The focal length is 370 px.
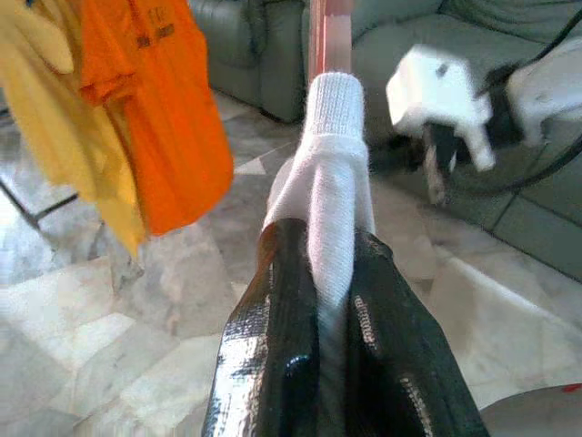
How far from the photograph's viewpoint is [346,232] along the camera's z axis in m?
0.07

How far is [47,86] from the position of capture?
572 millimetres

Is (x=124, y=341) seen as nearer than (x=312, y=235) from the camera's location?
No

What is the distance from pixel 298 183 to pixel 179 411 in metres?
0.88

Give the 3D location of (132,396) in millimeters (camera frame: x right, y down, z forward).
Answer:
(-366, 405, 825)

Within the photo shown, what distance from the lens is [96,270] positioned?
104.3 cm

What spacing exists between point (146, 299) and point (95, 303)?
0.457 ft

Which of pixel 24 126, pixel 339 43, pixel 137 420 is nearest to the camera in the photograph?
pixel 339 43

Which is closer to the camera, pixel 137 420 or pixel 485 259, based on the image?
pixel 137 420

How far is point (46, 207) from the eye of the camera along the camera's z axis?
1.23m

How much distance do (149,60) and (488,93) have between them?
0.65 m

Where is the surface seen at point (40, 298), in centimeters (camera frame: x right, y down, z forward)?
(-68.9, 21.9, 99.1)

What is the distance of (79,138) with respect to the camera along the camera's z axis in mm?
628

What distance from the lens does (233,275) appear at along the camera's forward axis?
102.4 centimetres

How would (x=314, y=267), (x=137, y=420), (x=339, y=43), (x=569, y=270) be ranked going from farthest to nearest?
(x=569, y=270)
(x=137, y=420)
(x=339, y=43)
(x=314, y=267)

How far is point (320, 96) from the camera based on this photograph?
3.32 inches

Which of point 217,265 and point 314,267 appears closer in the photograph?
point 314,267

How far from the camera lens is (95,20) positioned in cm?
56.8

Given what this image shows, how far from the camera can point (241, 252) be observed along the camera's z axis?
1.08 meters

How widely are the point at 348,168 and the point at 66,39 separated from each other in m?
0.70

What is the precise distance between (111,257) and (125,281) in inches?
4.25

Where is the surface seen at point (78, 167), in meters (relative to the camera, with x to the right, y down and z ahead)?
(-0.382, -0.088, 0.647)

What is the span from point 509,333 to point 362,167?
3.378ft
